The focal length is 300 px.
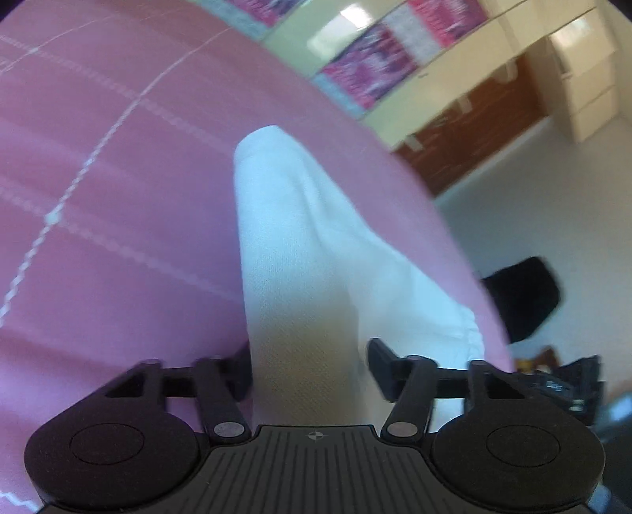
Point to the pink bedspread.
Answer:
(119, 198)

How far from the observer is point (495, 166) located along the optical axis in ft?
8.32

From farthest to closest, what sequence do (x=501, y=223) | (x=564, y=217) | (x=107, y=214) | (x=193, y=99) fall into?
(x=501, y=223)
(x=564, y=217)
(x=193, y=99)
(x=107, y=214)

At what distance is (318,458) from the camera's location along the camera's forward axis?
54 millimetres

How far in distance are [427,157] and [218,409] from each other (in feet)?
9.30

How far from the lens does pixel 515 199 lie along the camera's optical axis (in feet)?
7.59

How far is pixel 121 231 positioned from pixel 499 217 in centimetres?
295.2

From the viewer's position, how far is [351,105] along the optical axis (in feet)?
5.10

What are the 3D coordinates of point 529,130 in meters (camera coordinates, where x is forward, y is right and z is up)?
(2.231, 2.250, 1.492)

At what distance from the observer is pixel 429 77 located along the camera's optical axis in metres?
1.42

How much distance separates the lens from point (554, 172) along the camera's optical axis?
2.05 m

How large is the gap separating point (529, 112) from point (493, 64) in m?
1.25

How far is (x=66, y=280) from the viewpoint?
0.439 ft

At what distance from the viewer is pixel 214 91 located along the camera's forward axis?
1.331 ft

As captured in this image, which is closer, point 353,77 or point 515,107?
point 353,77

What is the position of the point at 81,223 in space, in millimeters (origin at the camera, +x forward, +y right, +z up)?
(158, -165, 34)

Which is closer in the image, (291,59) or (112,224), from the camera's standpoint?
(112,224)

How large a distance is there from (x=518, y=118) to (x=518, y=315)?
192.1 centimetres
